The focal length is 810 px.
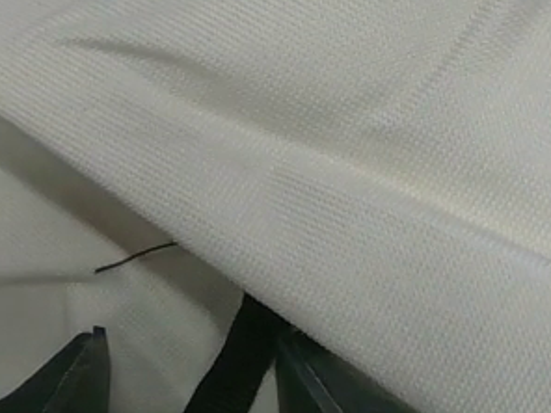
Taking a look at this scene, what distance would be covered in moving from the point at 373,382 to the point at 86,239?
0.209 ft

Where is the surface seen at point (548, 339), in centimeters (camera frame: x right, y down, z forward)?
(4.1, 2.0, 13.0)

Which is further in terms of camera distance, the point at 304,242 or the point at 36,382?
the point at 304,242

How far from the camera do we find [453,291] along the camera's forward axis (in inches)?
5.17

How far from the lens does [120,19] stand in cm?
14.3

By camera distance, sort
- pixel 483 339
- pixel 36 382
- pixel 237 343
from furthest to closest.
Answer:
pixel 237 343 → pixel 483 339 → pixel 36 382

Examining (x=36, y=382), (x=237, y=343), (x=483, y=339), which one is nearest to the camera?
(x=36, y=382)

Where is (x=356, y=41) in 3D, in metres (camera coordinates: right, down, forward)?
(0.013, -0.028, 0.136)

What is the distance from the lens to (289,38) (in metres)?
0.137

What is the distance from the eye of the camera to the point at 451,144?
13.6 centimetres

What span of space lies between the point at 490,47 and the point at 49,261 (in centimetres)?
9.3

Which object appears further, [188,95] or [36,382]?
[188,95]

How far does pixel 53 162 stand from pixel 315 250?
6.1 cm

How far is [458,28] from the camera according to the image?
13.6 centimetres

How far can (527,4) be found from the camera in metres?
0.137

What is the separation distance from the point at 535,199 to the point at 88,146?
2.97 inches

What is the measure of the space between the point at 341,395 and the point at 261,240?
36 millimetres

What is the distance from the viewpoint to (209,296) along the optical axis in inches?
6.15

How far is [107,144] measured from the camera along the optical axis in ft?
0.459

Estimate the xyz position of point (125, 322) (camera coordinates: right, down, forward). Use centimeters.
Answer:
(-3.0, 2.3, 15.9)

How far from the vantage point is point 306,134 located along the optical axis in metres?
0.138
